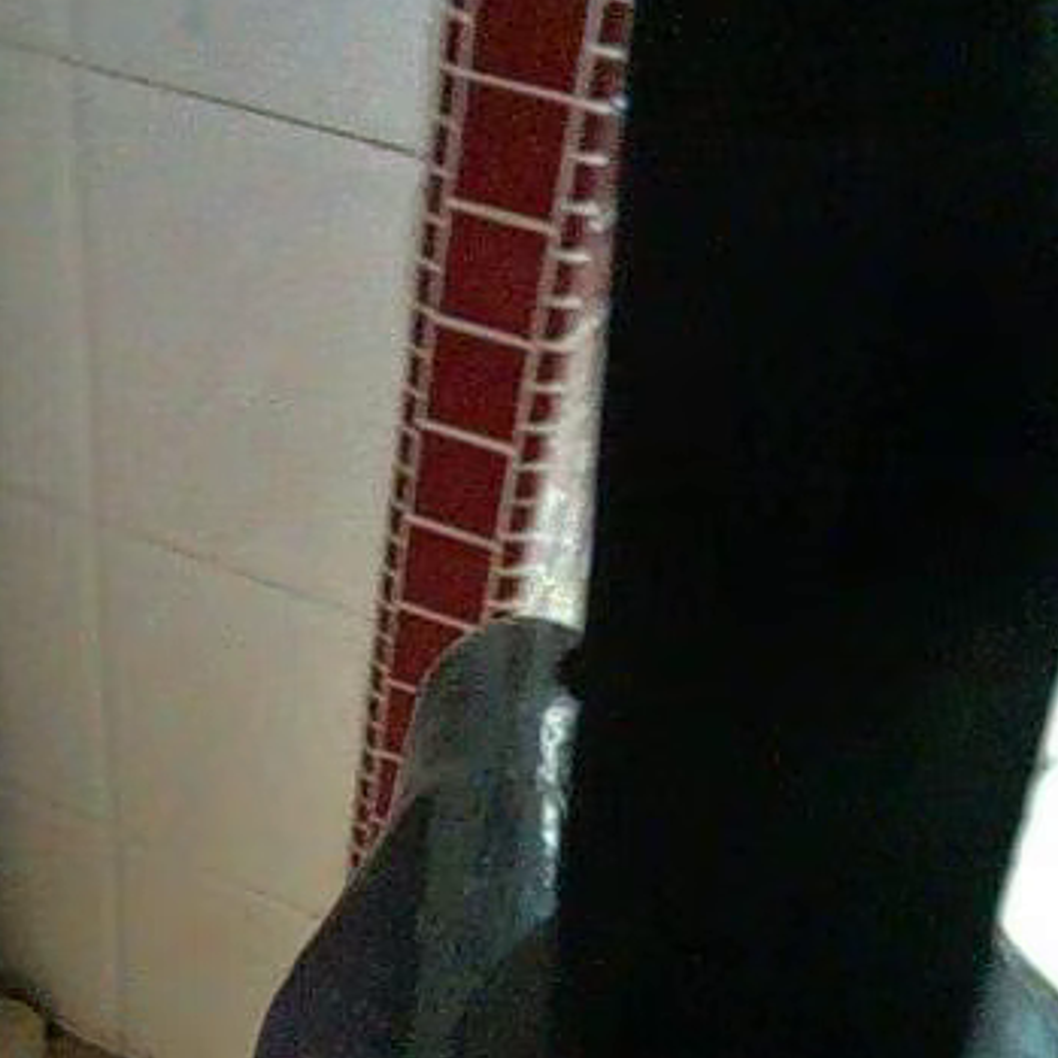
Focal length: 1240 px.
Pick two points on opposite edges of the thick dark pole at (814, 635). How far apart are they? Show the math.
True size ≈ 2.0 cm
Edge pixels: (595, 579), (1050, 696)
Size in the image = √((1050 − 595)² + (696 − 579)²) = 470 px
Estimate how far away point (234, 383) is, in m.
0.601
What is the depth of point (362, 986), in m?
0.065
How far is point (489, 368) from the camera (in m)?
0.545
